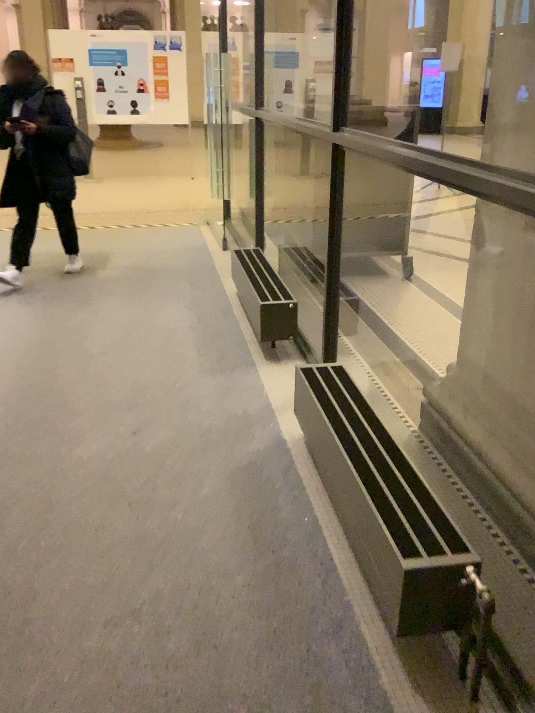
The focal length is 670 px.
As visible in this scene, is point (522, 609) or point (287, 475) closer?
point (522, 609)

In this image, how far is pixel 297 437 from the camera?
2.67m

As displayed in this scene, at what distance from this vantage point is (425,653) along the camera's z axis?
1.71 meters

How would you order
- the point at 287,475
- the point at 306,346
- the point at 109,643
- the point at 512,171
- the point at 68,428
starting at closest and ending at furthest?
1. the point at 512,171
2. the point at 109,643
3. the point at 287,475
4. the point at 68,428
5. the point at 306,346

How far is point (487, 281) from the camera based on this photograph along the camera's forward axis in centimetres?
231

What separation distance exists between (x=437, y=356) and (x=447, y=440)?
1252mm

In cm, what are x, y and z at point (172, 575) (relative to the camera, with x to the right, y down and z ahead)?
(-28, 64, 196)

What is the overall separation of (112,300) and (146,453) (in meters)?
1.95

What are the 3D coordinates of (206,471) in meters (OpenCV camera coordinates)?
(-0.23, 0.43, 2.46)

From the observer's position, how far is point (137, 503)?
228cm

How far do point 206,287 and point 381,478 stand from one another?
114 inches

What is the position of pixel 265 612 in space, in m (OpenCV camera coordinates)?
(0.00, 0.69, 1.82)

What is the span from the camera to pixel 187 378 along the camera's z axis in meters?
3.22

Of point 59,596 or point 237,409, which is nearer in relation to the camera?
point 59,596

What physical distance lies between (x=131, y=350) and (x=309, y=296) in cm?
99

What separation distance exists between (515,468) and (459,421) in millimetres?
498

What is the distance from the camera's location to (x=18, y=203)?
14.7 ft

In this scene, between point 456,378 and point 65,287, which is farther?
point 65,287

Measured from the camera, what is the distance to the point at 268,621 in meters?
1.79

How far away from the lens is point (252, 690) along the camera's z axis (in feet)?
5.25

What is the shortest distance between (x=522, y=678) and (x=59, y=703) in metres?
1.12

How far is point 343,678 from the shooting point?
1.63 meters

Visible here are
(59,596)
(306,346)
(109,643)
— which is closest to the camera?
(109,643)
